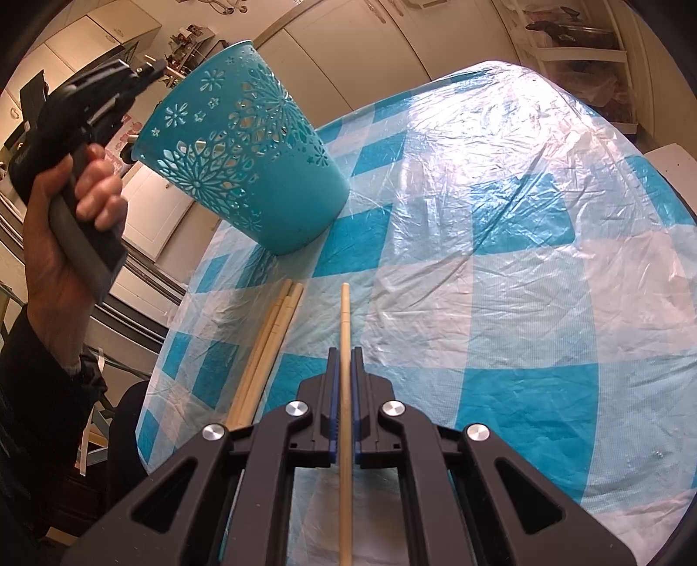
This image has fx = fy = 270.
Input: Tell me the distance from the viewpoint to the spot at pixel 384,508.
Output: 8.0 centimetres
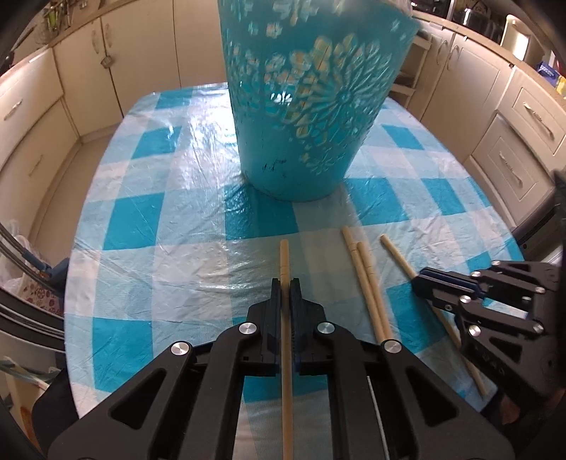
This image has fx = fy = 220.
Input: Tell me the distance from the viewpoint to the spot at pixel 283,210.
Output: 17.5 centimetres
